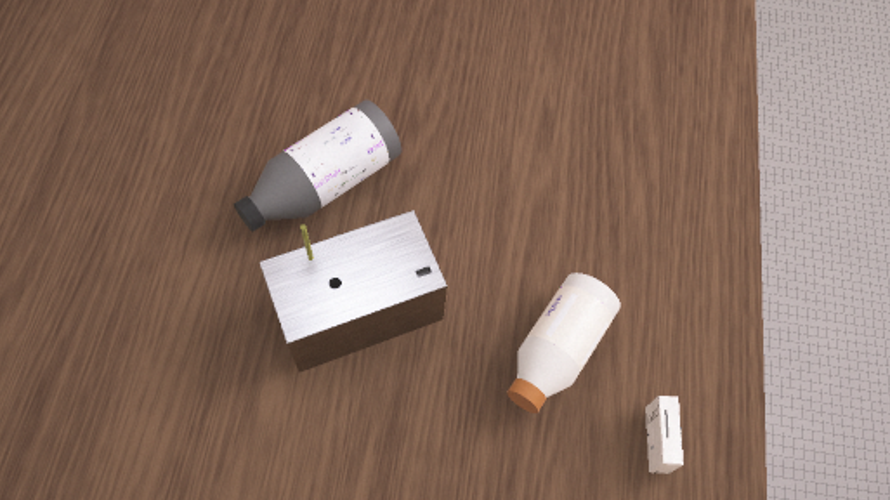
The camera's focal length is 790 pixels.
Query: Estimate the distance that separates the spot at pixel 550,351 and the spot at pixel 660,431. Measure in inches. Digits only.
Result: 4.2
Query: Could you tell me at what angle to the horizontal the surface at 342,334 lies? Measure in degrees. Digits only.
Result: 90
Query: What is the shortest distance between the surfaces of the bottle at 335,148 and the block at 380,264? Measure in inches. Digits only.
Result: 2.2
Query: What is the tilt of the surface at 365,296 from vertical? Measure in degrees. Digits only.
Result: 90
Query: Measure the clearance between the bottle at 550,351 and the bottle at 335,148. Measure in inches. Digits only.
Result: 7.7
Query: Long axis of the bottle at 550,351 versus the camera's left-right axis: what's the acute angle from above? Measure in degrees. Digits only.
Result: 56
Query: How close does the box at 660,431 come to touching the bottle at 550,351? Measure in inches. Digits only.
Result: 2.5
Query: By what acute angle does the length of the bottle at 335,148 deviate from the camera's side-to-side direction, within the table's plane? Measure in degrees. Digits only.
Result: 40
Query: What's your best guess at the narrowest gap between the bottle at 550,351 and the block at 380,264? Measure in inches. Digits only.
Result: 2.9
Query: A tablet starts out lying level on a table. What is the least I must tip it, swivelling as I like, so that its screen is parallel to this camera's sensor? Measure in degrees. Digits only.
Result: 26
